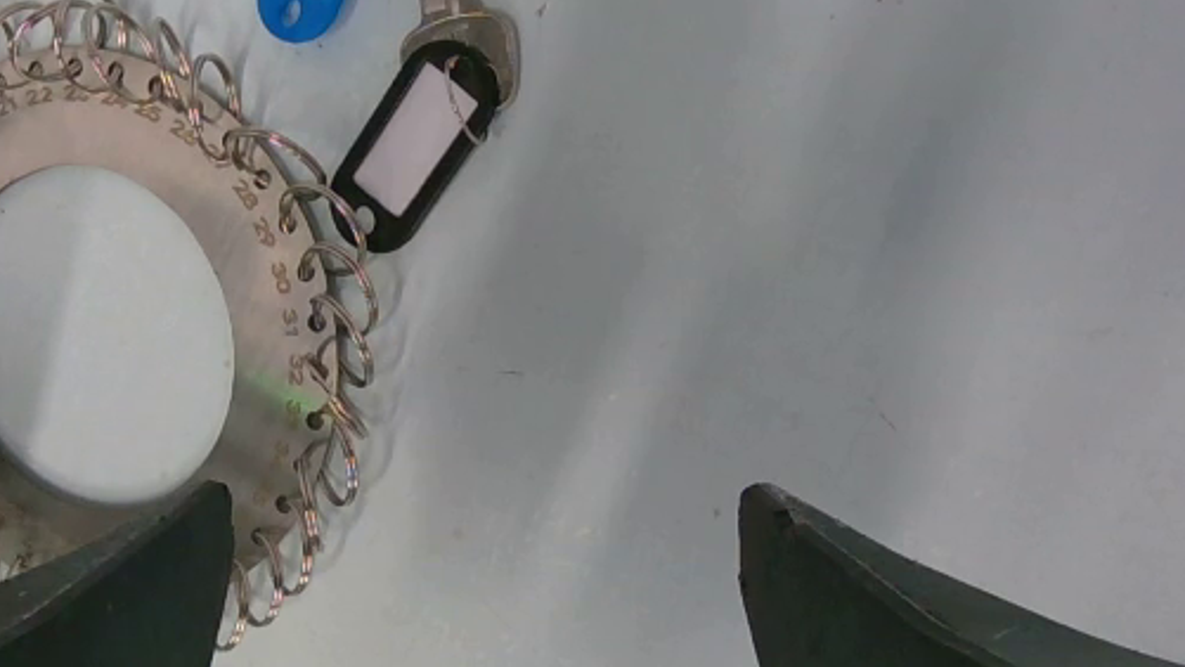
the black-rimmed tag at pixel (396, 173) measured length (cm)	4
